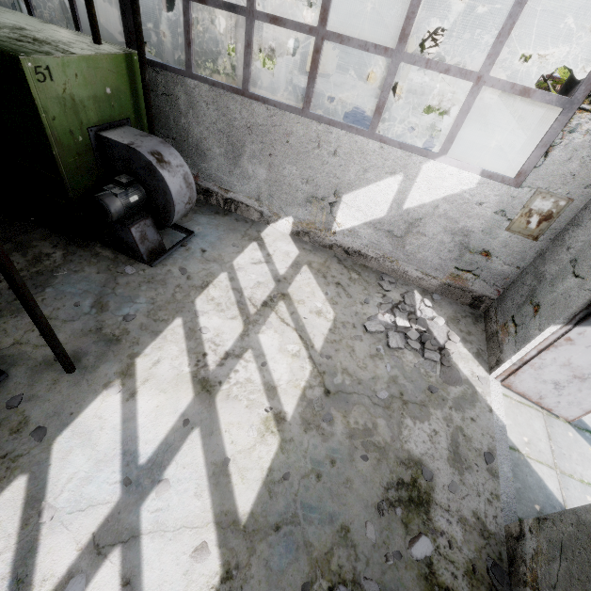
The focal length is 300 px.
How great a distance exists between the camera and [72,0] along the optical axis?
6076 mm

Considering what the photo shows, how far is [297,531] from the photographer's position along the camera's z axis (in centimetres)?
340

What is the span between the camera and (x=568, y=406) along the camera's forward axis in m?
4.99

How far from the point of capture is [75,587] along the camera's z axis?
2.77 metres

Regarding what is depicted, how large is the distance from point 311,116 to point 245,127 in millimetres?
1490

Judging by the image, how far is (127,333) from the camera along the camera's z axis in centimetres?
473

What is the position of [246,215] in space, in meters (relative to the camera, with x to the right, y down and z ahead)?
(-1.26, -2.05, 7.65)

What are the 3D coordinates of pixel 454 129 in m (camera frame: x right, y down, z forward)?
(2.64, -2.77, 5.01)

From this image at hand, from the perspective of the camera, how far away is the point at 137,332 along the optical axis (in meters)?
4.77

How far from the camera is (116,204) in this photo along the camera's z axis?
4970 millimetres

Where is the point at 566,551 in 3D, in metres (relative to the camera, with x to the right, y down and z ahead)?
(2.67, 2.53, 2.99)

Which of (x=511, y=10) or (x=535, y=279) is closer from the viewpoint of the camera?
(x=511, y=10)

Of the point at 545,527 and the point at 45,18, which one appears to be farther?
the point at 45,18

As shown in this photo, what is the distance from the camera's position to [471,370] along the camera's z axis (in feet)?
18.2

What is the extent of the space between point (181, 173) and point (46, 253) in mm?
2912

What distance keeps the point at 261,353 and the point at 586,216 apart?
561cm

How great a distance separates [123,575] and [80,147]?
231 inches

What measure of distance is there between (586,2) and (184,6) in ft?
29.1

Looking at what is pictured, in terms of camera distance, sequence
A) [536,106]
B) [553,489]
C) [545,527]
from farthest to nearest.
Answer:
[536,106] > [553,489] > [545,527]

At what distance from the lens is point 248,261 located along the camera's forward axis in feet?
21.3

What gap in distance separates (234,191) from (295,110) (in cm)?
239

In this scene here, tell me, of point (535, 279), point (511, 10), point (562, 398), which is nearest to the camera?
point (511, 10)
